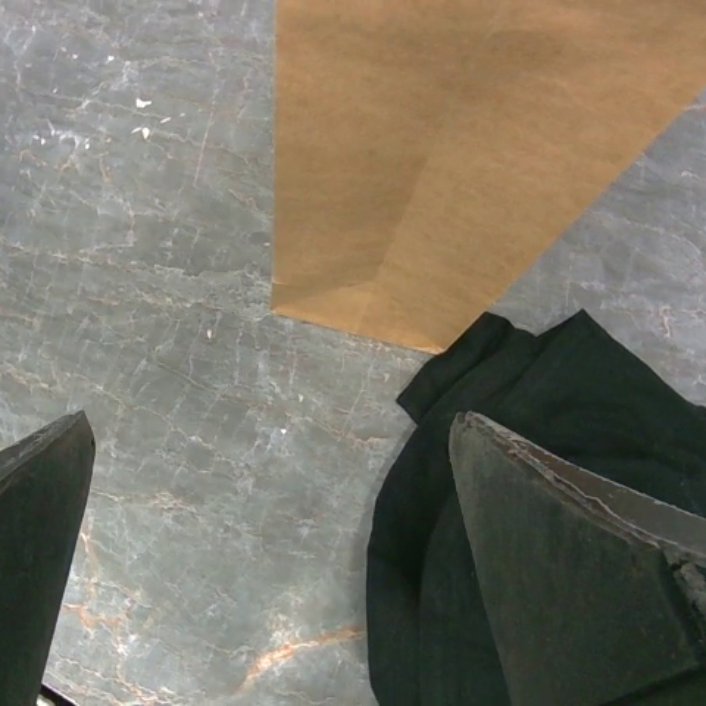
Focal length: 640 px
side shift to align with the black cloth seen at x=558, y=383: 17 centimeters to the right
lateral move to align with the brown bag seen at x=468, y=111: 6 centimeters to the right
the black cloth camera range: 38 centimeters
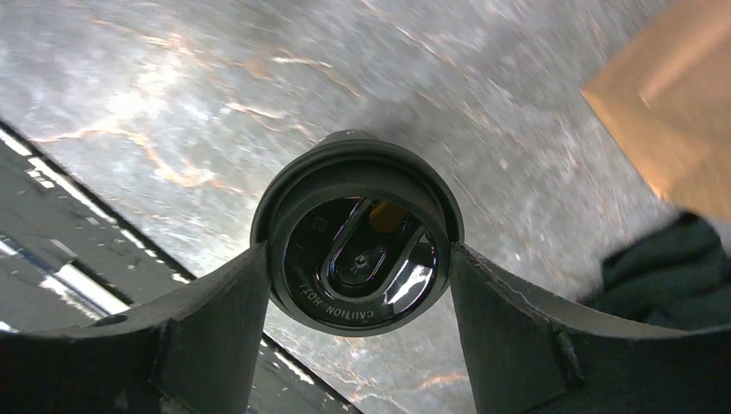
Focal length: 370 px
side shift to align with the brown paper bag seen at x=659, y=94: 17 centimeters to the right
lateral move to align with the black cloth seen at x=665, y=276: 25 centimeters to the right
the black cloth camera range: 30 centimeters
